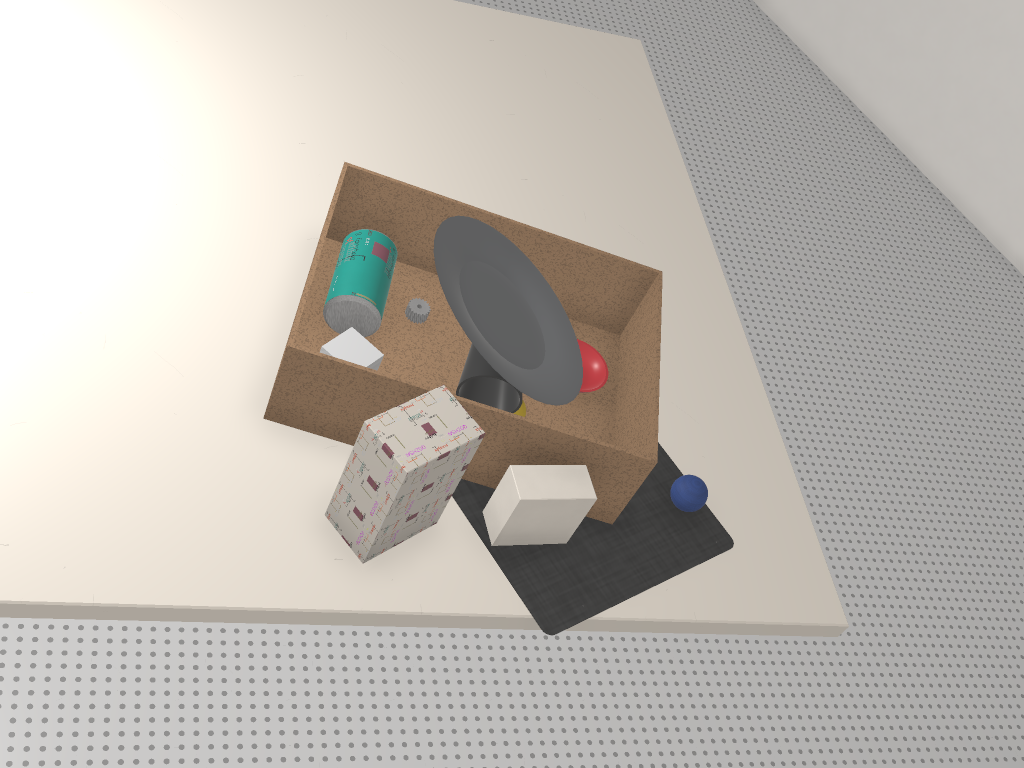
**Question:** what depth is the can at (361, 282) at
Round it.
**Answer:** 1.4 m

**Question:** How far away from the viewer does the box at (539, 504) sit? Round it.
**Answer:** 1.3 m

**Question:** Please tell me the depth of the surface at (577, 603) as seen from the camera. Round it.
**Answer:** 1.3 m

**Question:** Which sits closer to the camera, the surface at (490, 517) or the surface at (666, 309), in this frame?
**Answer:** the surface at (490, 517)

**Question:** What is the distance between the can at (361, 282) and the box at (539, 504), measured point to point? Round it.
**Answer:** 0.3 m

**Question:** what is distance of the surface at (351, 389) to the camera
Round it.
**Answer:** 1.3 m

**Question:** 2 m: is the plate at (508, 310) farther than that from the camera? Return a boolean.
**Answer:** false

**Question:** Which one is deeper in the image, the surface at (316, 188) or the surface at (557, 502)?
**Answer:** the surface at (316, 188)

